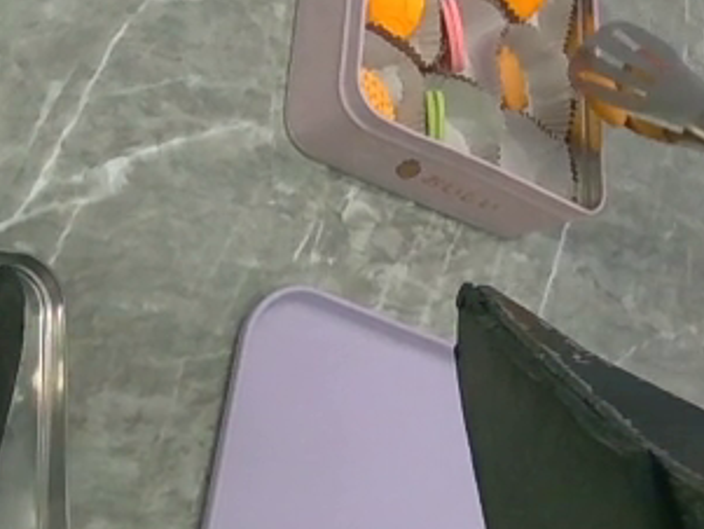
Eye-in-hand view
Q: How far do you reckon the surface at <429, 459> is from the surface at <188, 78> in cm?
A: 22.2
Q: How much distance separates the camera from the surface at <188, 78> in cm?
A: 42.9
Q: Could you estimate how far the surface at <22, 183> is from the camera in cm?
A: 36.5
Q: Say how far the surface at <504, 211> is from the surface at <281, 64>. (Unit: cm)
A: 14.8
